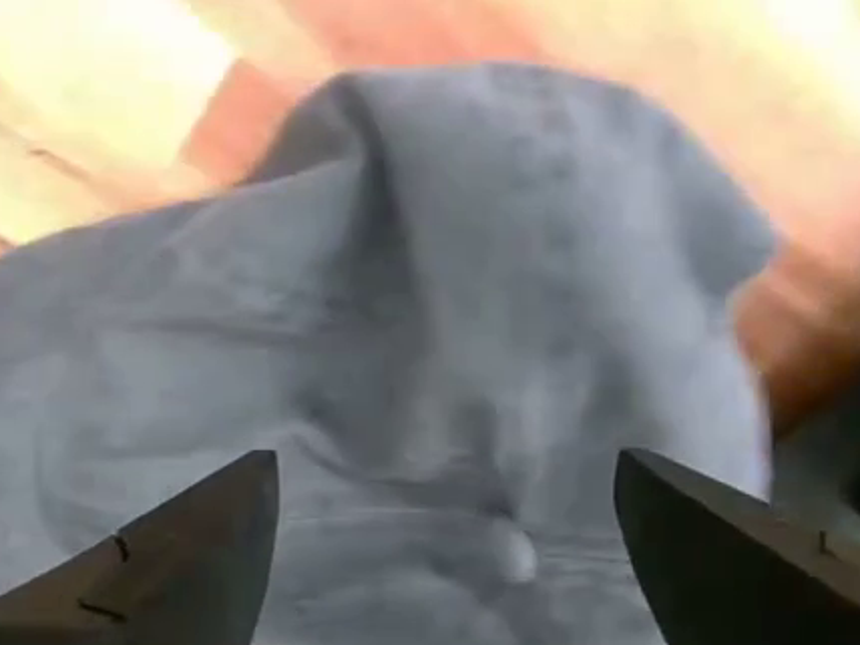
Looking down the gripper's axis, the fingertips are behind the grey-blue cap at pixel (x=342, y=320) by 2.3in.
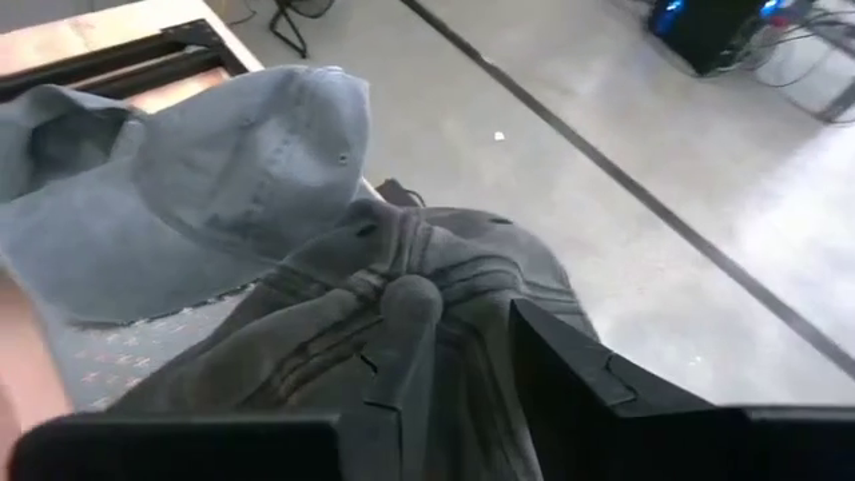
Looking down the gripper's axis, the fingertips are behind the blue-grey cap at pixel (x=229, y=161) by 5.4in.
